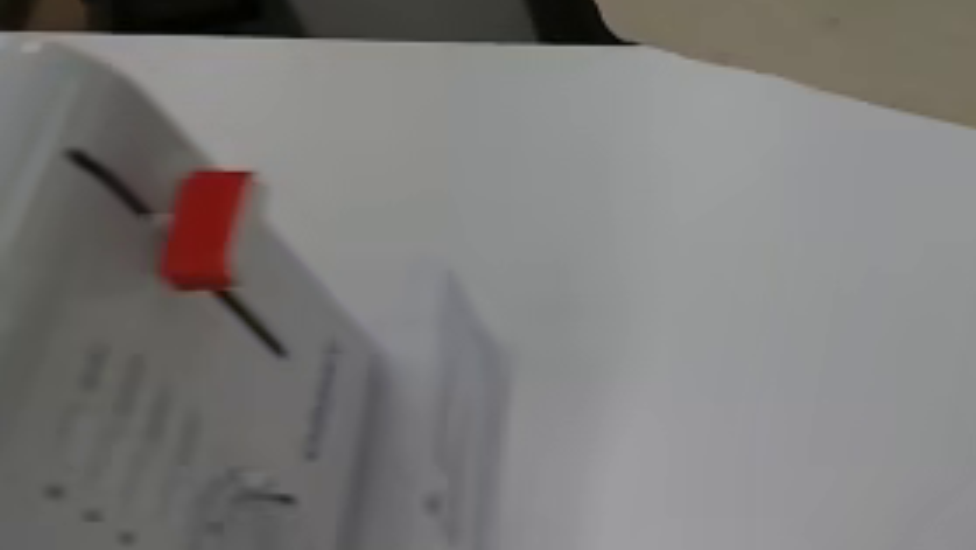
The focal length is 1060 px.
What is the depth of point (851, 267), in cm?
45.4
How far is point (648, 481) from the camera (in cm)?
41.6
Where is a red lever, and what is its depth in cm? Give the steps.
Location: (211, 201)
Endpoints: (194, 288), (216, 174)
Size in the image = √((216 − 194)² + (288 − 174)²) = 116 px
True size ≈ 3.5 cm
Distance = focal length × true size ÷ size in the image = 1060 × 3.5 ÷ 116 = 32.0 cm
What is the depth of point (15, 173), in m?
0.264
